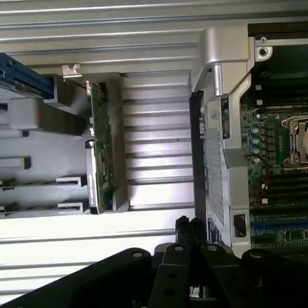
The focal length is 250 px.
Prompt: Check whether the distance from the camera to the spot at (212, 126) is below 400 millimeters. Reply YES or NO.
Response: YES.

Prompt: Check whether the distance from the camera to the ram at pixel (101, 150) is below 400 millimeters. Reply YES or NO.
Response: YES.

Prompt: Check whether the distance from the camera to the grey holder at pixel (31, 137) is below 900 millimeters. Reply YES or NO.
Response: YES.

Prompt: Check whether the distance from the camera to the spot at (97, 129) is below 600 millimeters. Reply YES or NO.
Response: YES.

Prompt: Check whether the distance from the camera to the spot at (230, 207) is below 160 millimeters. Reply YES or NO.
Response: NO.

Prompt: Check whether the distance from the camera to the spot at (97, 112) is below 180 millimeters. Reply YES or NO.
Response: NO.

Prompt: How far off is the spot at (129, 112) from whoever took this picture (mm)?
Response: That's 377 millimeters.

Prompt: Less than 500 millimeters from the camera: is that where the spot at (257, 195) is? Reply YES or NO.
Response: YES.

